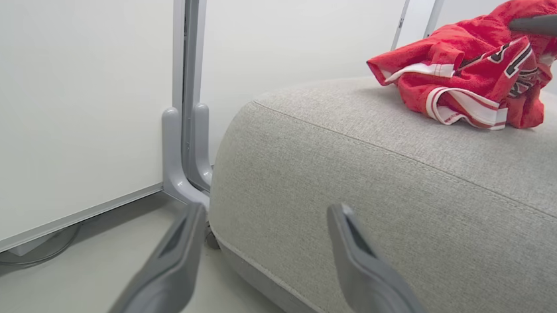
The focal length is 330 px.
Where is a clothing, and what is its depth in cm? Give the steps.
Location: (470, 73)
Edges: (463, 20), (504, 126)
Size in the image = √((504 − 463)² + (126 − 20)²) = 114 px
Actual size ≈ 12.8 cm
Depth = focal length × actual size / size in the image = 330 × 12.8 / 114 = 37.1 cm
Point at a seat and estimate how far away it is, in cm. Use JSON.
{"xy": [450, 240], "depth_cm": 28.3}
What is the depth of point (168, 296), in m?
0.077
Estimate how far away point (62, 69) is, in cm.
45.6
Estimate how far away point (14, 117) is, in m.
0.430
